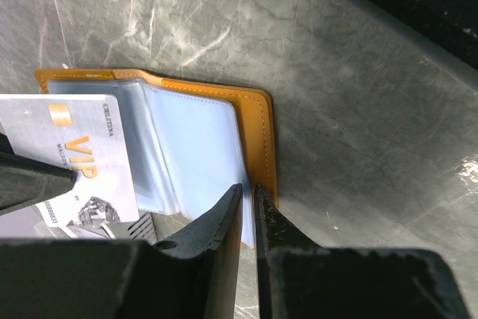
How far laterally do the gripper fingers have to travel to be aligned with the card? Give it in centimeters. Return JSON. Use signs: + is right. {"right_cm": -9.5}
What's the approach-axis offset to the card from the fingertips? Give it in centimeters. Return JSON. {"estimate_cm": 2.3}
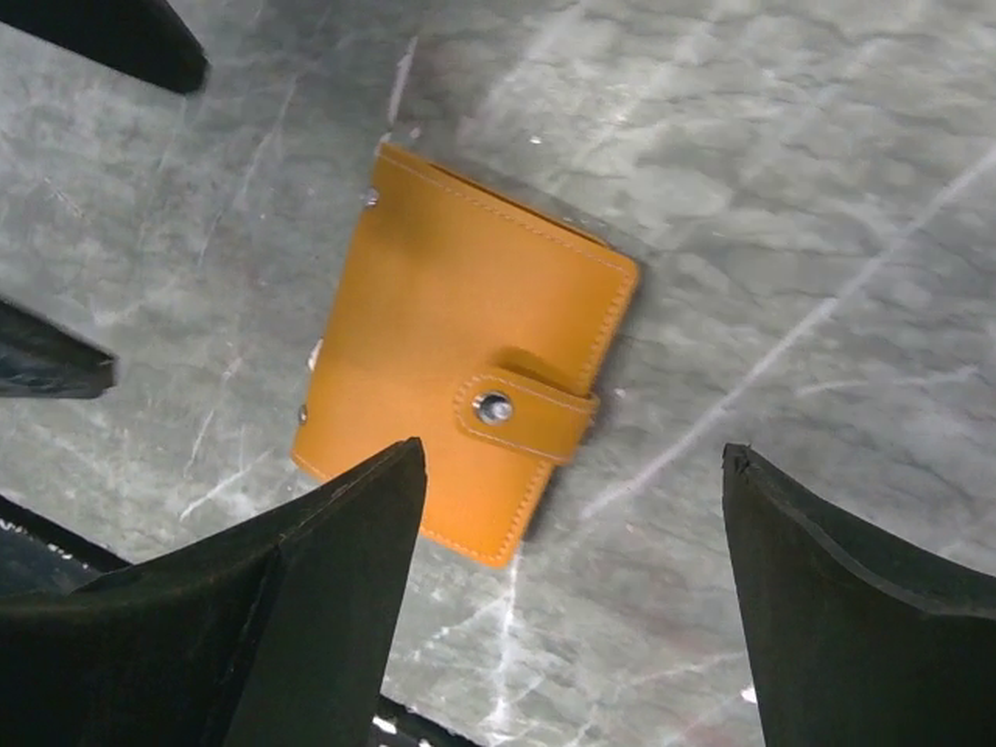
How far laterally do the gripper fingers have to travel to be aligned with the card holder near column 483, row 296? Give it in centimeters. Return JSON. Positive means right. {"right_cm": -2.5}
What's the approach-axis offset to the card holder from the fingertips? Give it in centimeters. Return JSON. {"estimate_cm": 5.5}
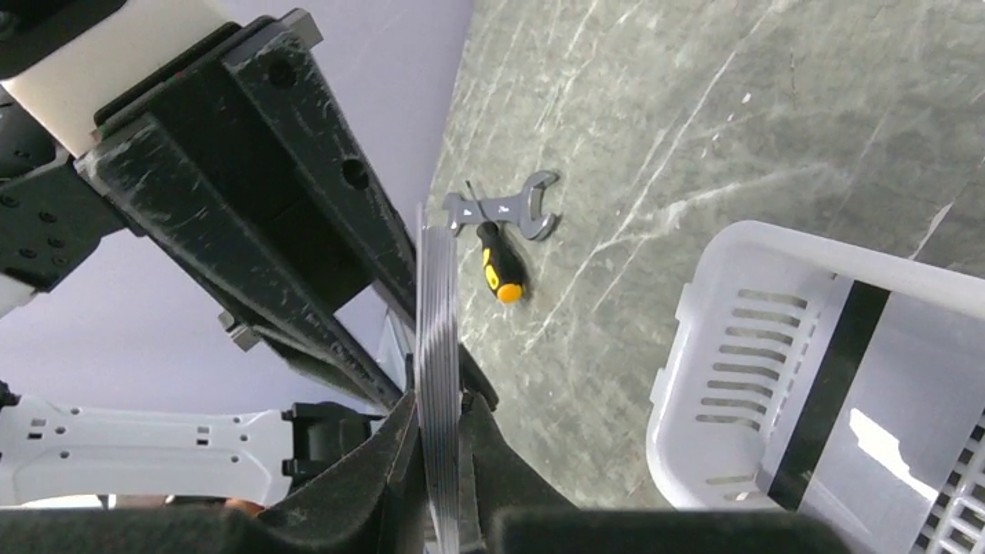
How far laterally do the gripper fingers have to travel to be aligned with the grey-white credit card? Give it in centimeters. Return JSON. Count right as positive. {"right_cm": 13.5}
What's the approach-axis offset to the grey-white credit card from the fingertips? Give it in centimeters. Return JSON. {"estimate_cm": 1.9}
